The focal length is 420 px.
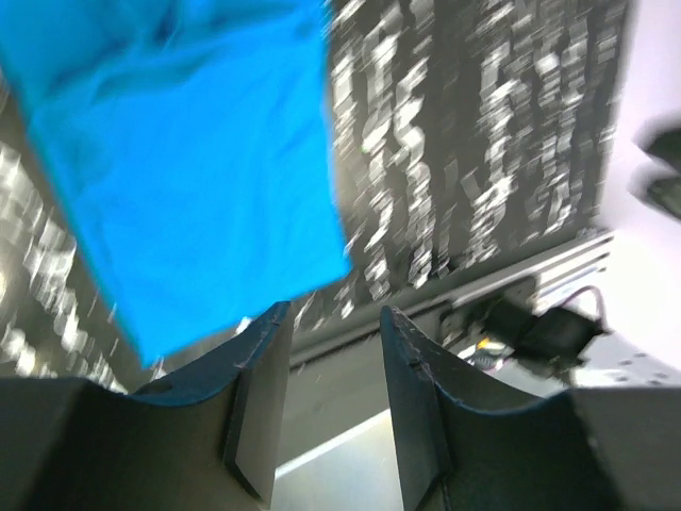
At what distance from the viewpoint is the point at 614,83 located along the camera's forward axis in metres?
0.583

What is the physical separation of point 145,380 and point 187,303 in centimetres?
8.4

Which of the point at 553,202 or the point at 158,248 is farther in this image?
the point at 553,202

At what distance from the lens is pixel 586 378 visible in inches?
16.96

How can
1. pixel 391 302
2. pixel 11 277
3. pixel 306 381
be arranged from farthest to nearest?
pixel 391 302
pixel 306 381
pixel 11 277

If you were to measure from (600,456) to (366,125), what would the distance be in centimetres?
38.4

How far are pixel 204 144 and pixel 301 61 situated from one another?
0.325 ft

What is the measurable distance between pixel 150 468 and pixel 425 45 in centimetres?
42.9

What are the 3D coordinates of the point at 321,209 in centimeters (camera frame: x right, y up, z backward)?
(-1.8, 4.4, -36.7)

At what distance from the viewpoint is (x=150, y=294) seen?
312mm

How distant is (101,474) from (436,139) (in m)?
0.445

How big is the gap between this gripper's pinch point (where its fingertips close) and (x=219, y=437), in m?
0.091

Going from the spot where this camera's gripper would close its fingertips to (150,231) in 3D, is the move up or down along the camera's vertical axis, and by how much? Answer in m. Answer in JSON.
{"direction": "up", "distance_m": 0.040}

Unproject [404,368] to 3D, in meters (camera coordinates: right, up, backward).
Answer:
(0.014, -0.025, -0.096)

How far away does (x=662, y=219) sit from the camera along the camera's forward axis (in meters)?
0.637

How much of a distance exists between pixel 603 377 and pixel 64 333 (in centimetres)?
49.7

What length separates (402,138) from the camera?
16.36 inches

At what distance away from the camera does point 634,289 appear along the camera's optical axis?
2.336 ft

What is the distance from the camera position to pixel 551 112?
0.528 m

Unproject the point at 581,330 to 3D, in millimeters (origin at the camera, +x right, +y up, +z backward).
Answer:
(269, -80, -461)

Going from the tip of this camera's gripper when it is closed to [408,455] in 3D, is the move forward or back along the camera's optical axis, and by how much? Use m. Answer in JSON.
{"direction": "back", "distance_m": 0.058}

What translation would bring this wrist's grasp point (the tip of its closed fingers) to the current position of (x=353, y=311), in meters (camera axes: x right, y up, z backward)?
(0.015, -0.037, -0.305)

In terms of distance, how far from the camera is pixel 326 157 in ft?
1.176

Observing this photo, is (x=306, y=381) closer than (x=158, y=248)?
No

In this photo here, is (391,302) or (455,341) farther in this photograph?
(455,341)

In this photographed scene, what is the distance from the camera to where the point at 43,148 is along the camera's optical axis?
261 millimetres

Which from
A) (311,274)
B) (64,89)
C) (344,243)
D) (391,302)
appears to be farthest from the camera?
(391,302)
